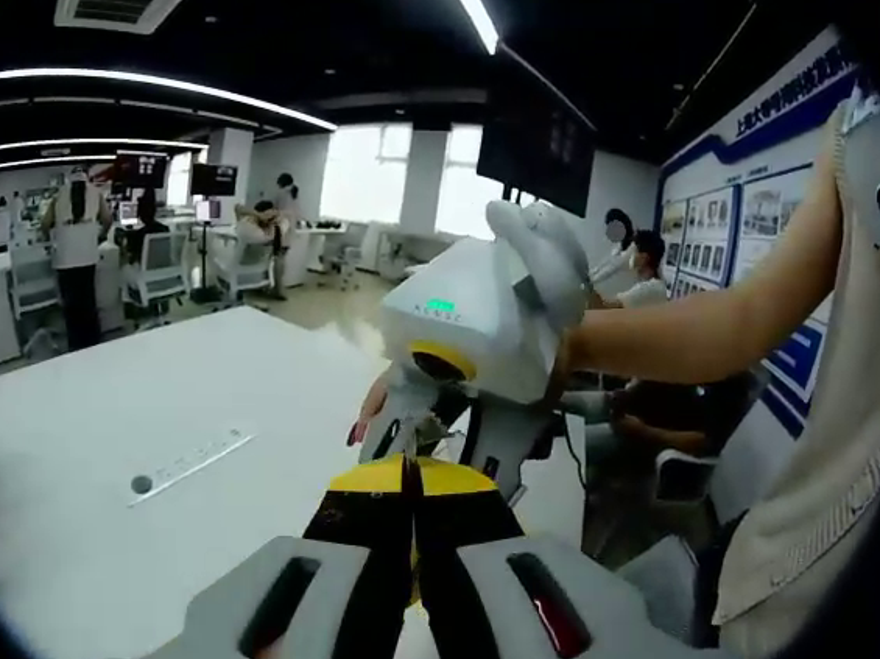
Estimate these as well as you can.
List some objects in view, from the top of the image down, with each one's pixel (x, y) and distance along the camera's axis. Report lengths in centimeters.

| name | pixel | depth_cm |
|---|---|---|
| black monitor | [533, 142] | 75.7 |
| black monitor | [206, 179] | 285.5 |
| white office chair | [344, 260] | 458.2 |
| white office chair | [240, 265] | 263.5 |
| white office chair | [159, 278] | 203.2 |
| clear plastic ruler | [164, 482] | 34.2 |

